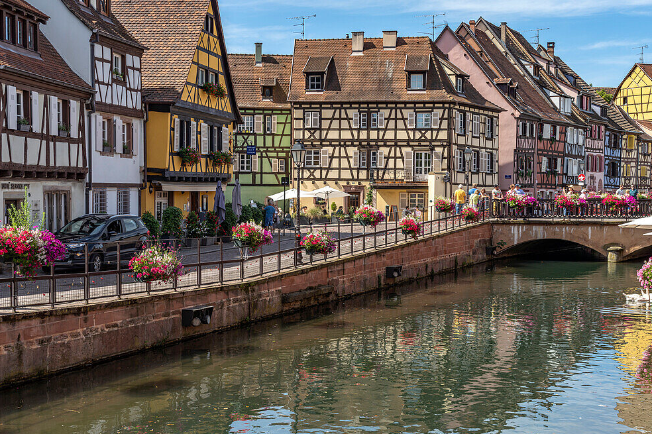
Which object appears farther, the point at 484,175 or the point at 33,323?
the point at 484,175

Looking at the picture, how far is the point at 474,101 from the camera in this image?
5590cm

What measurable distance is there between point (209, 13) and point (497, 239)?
18542 mm

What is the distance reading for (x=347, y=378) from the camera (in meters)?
18.8

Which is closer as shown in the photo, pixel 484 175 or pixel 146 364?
pixel 146 364

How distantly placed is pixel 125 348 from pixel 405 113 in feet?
121

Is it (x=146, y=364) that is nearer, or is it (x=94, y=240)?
(x=146, y=364)

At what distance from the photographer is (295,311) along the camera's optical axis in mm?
26505

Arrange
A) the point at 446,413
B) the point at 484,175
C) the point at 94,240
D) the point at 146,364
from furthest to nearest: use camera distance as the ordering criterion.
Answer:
the point at 484,175
the point at 94,240
the point at 146,364
the point at 446,413

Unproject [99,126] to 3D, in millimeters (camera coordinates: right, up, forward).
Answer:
(-7772, 3119, 29410)

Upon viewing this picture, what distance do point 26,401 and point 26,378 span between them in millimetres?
911

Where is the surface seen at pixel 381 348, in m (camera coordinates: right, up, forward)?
(1.47, -3.45, 22.27)

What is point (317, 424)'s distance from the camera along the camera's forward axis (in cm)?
1538

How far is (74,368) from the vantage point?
695 inches

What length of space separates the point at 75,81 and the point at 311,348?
12.6 m

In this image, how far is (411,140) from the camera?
53569 millimetres

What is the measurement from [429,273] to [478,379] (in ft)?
61.4

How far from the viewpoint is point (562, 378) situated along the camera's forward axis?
19.0 meters

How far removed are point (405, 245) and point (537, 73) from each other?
39.8 meters

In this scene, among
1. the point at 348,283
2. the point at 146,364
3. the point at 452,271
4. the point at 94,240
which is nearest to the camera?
the point at 146,364

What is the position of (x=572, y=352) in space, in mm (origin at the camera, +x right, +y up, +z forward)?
(6380, -3503, 21967)

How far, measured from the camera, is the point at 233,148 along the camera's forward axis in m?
55.5

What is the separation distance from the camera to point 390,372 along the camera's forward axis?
19461 mm
